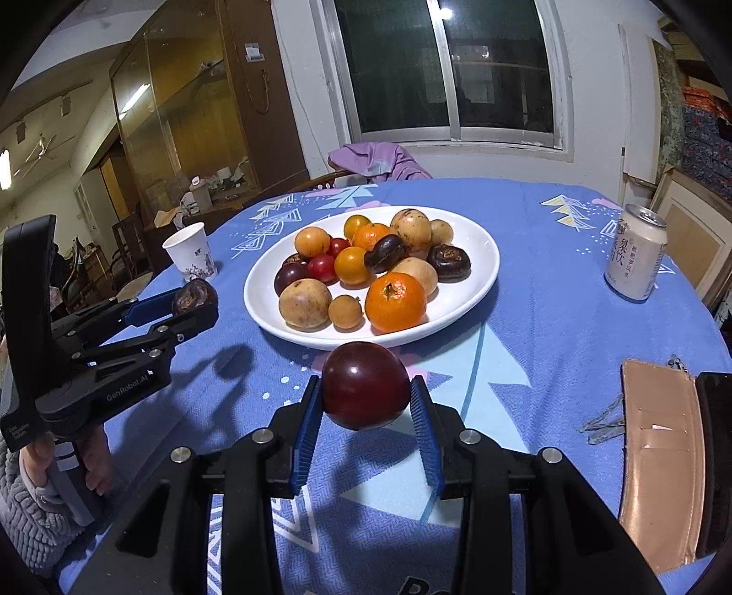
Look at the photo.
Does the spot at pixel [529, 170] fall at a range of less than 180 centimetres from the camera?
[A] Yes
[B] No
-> [A] Yes
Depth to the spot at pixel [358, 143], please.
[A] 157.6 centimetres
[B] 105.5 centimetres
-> [B] 105.5 centimetres
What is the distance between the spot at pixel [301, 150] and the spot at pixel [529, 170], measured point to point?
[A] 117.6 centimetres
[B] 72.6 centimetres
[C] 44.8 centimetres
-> [A] 117.6 centimetres
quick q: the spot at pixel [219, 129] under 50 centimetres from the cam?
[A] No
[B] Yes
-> [A] No
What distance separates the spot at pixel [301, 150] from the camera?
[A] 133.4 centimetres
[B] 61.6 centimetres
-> [A] 133.4 centimetres
